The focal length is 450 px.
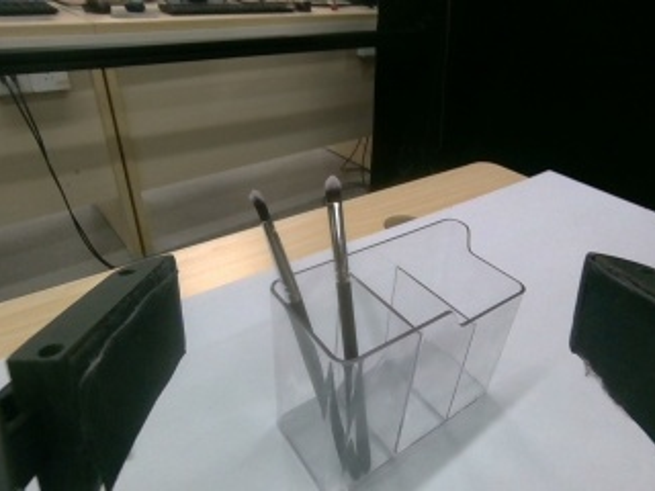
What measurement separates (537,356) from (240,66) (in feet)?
4.496

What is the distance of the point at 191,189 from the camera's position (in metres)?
1.812

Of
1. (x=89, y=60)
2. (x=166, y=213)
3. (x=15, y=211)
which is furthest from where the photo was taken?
(x=166, y=213)

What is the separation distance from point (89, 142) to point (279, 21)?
0.683 metres

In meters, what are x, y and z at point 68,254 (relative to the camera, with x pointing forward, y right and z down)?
(1.479, -0.862, 0.030)

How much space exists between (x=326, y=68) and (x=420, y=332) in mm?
1616

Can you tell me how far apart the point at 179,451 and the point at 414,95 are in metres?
1.308

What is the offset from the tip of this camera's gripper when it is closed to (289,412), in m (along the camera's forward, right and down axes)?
(0.120, -0.031, 0.080)

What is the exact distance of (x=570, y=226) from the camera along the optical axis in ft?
1.550

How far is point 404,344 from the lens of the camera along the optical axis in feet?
0.612

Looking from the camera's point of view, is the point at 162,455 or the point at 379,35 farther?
the point at 379,35

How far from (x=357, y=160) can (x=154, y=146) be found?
3.333 ft

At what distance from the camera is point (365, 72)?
1.772m

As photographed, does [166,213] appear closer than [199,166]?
No

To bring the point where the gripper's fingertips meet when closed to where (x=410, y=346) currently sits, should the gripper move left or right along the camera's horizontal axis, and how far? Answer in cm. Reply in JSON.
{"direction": "right", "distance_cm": 2.5}

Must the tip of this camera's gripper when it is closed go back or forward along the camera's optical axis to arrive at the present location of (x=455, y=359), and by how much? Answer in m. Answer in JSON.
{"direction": "forward", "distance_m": 0.112}

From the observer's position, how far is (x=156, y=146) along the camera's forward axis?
4.537 ft

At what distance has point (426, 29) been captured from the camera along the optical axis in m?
1.268

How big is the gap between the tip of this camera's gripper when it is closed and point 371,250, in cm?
12.8

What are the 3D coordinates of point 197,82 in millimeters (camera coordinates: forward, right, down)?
(1373, -402, -504)

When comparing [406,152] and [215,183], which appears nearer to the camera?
[406,152]

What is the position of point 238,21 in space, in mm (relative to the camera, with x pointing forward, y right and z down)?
(1332, -268, -675)

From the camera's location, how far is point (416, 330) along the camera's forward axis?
0.187m

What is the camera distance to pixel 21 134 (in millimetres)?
1129

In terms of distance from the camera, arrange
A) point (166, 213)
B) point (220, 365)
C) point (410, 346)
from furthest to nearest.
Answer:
1. point (166, 213)
2. point (220, 365)
3. point (410, 346)

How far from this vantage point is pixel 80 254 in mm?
1490

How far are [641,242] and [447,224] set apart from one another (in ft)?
1.022
